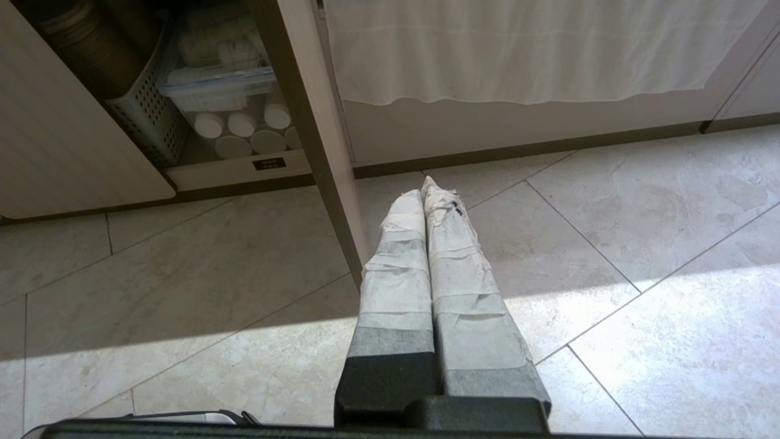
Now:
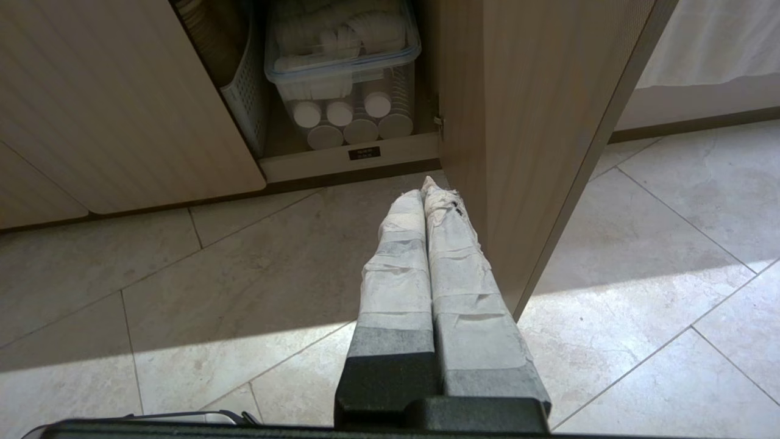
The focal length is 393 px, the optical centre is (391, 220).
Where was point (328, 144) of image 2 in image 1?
[237, 153]
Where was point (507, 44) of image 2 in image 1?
hidden
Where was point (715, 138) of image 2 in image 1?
[628, 153]
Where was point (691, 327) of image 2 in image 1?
[567, 345]
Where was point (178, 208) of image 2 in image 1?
[96, 214]
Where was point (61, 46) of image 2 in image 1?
out of view
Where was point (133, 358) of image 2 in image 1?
[24, 363]
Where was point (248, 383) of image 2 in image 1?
[130, 390]
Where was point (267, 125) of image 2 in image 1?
[183, 134]
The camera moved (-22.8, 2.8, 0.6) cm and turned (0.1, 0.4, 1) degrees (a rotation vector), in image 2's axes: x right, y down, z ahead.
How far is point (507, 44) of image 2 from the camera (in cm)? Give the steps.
Match in image 1: hidden, so can't triangulate
Estimated depth ≈ 42.3 cm
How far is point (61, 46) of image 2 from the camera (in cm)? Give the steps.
Match in image 1: out of view, so can't triangulate
Estimated depth ≈ 59.6 cm
